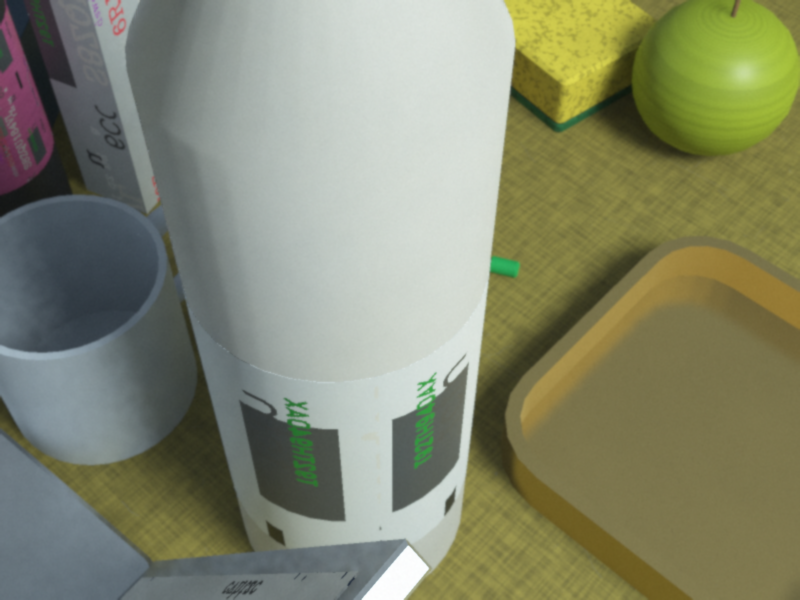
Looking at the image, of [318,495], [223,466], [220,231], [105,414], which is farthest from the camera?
[223,466]

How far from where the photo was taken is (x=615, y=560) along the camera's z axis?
0.401m

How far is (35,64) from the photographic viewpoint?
0.525 metres

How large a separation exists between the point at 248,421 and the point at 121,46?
0.697ft

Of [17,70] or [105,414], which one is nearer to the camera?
[105,414]

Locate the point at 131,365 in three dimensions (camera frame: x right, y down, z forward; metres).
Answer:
(-0.100, 0.024, 0.395)

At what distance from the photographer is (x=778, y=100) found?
19.57 inches

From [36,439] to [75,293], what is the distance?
0.224 feet

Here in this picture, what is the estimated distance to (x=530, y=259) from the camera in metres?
0.501

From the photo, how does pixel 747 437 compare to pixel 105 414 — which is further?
pixel 747 437

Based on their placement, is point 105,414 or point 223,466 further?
point 223,466

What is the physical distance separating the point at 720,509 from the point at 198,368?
0.226m

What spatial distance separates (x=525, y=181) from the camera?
53.1 cm

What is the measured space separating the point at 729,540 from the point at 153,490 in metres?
0.229

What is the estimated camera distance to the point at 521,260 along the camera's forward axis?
0.501 meters

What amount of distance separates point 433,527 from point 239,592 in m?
0.124

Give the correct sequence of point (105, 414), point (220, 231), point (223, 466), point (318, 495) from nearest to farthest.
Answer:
point (220, 231) → point (318, 495) → point (105, 414) → point (223, 466)

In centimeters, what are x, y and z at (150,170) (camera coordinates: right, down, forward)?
(-11.9, -6.2, 50.4)

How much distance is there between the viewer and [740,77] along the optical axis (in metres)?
0.487

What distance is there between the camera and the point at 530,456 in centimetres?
41.0

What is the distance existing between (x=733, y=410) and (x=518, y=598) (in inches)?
4.96

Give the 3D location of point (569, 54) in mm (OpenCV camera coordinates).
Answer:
(86, -124, 536)

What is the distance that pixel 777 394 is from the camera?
1.485ft
